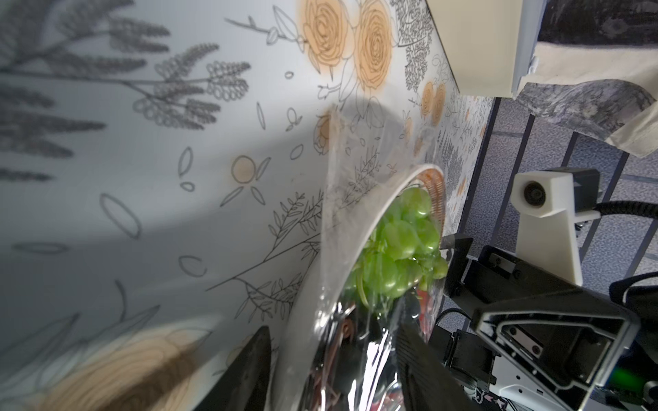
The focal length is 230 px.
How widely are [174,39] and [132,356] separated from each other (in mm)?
83

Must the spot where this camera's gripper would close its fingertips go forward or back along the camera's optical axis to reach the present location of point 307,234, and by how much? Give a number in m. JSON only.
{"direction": "forward", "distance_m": 0.024}

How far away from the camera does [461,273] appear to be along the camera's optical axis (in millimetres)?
251

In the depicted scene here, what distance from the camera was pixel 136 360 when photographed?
6.9 centimetres

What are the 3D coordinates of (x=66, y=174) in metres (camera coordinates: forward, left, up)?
(0.049, 0.056, 0.006)

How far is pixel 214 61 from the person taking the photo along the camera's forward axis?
0.066 m

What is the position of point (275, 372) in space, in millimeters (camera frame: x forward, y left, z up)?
(91, 23, -62)

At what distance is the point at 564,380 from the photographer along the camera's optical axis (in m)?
0.138

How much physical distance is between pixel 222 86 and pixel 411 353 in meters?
0.098

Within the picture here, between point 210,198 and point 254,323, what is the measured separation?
0.060m

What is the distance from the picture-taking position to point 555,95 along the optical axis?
393mm

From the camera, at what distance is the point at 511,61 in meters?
0.202

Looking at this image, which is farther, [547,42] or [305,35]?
[547,42]

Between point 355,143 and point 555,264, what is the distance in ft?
0.617

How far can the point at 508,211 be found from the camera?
2.171 feet

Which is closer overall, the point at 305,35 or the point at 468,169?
the point at 305,35

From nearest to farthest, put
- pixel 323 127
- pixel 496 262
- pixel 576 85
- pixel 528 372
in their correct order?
1. pixel 323 127
2. pixel 528 372
3. pixel 496 262
4. pixel 576 85

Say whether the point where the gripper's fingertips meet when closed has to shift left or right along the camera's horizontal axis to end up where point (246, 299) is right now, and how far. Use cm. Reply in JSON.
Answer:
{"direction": "left", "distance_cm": 3.6}

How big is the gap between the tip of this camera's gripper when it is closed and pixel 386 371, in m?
0.054

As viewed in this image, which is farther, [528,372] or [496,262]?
[496,262]

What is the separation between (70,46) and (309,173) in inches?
3.06

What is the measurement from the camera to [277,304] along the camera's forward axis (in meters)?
0.113

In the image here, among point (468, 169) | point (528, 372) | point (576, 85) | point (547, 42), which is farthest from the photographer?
point (468, 169)

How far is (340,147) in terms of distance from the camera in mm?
124

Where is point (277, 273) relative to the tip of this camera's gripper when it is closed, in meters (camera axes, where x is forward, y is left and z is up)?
(0.013, 0.026, 0.020)

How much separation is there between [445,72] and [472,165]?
1.471ft

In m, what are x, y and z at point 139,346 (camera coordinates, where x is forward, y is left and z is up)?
(0.068, 0.057, -0.039)
